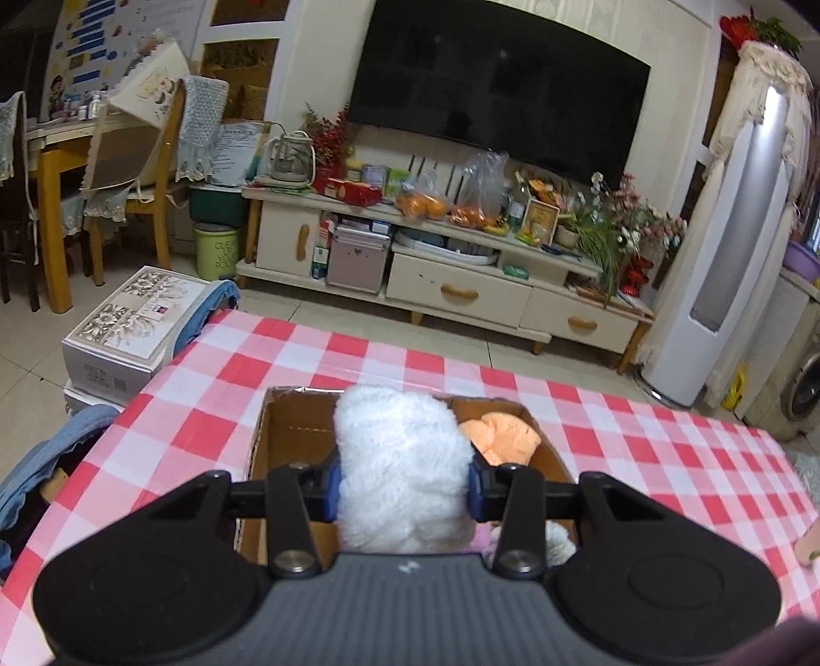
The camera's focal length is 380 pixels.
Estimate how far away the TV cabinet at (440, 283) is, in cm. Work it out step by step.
Real size ≈ 32.3 cm
Endpoints: (433, 315), (453, 226)
Size in pixels = √((453 - 433)² + (315 - 226)²) = 91 px
Depth = focal length × real size / size in pixels = 380 × 32.3 / 91 = 134.9 cm
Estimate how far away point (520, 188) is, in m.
1.314
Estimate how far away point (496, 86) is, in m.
1.116
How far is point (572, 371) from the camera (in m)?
1.388
